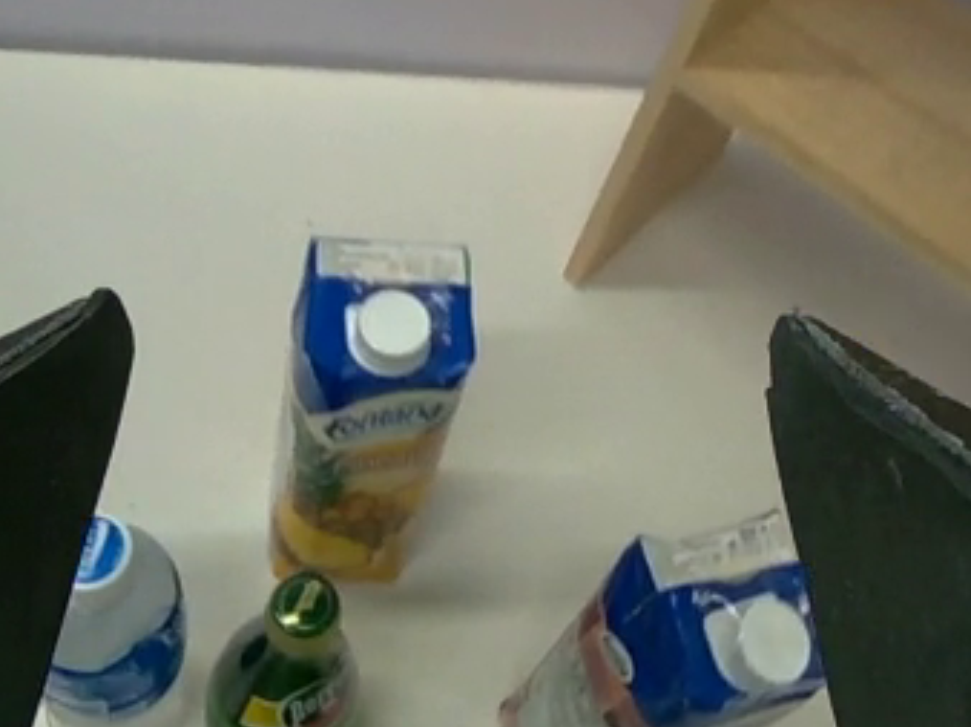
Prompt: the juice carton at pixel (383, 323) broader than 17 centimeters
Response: nope

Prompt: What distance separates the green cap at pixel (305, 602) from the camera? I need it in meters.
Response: approximately 0.421 meters

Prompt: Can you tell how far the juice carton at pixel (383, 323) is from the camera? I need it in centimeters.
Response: approximately 44.4 centimeters

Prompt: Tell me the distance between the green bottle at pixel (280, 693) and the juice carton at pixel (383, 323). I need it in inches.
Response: approximately 6.2 inches

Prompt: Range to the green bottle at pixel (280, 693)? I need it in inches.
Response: approximately 17.8 inches

